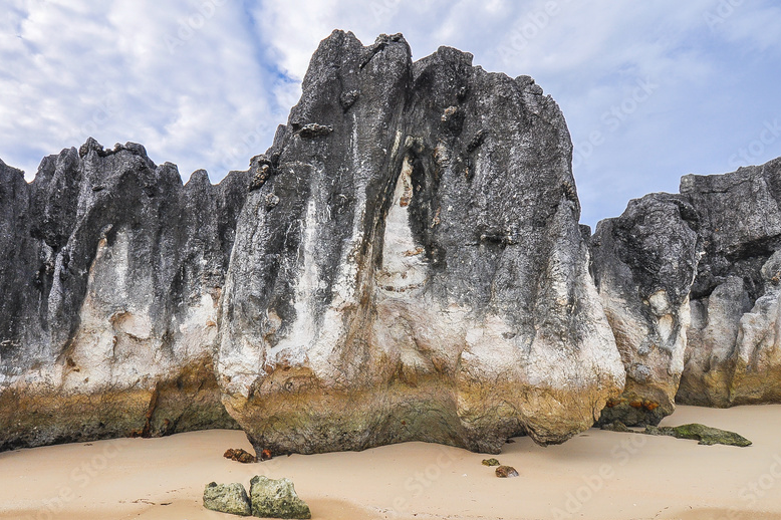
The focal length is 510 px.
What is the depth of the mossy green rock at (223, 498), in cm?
383.8
